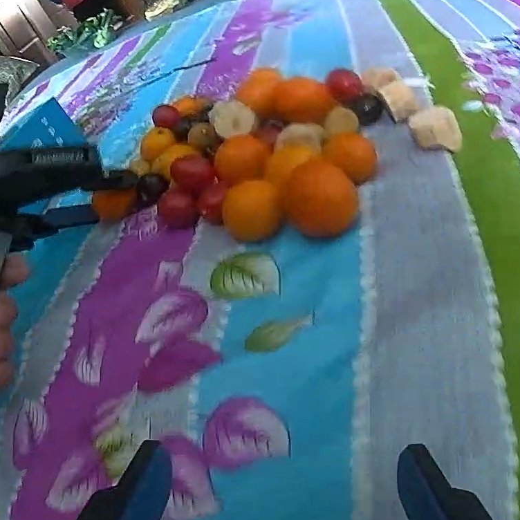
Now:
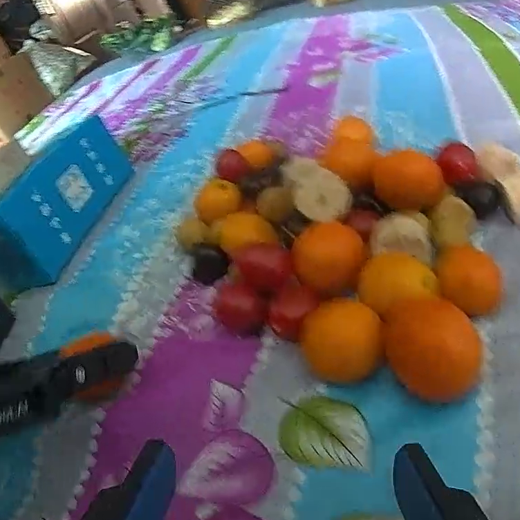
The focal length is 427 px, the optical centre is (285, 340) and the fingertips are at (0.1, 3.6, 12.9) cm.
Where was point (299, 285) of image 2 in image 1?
[219, 182]
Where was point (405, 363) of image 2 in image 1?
[300, 215]
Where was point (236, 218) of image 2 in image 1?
[171, 150]
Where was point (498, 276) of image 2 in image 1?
[374, 150]
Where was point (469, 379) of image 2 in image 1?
[350, 215]
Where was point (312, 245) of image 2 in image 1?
[226, 151]
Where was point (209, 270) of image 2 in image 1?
[153, 191]
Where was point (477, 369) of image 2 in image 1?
[356, 208]
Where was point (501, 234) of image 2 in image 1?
[385, 130]
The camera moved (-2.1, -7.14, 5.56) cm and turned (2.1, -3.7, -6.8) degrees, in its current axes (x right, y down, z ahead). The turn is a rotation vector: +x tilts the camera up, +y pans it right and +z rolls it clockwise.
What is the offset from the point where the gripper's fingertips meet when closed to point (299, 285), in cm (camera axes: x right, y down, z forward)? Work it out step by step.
In image 1: (219, 182)
Lens distortion: too large to triangulate
Depth ≈ 22.1 cm
Right of the camera = (x − centre x) × depth ÷ focal length = (299 − 285) × 22.1 ÷ 427 = 0.7 cm
Down from the camera = (y − centre y) × depth ÷ focal length = (285 − 340) × 22.1 ÷ 427 = -2.8 cm
From the fingertips = (right, down, depth) − fingertips = (0.7, -2.8, 22.1) − (0.1, 3.6, 12.9) = (0.6, -6.4, 9.2) cm
Between the fingers? no
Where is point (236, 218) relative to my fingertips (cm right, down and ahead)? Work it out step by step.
In image 1: (171, 150)
Lens distortion: too large to triangulate
Depth ≈ 26.0 cm
Right of the camera ≈ -3.1 cm
Down from the camera ≈ -7.7 cm
From the fingertips = (right, down, depth) − fingertips = (-3.1, -7.7, 26.0) − (0.1, 3.6, 12.9) = (-3.2, -11.3, 13.1) cm
Between the fingers? no
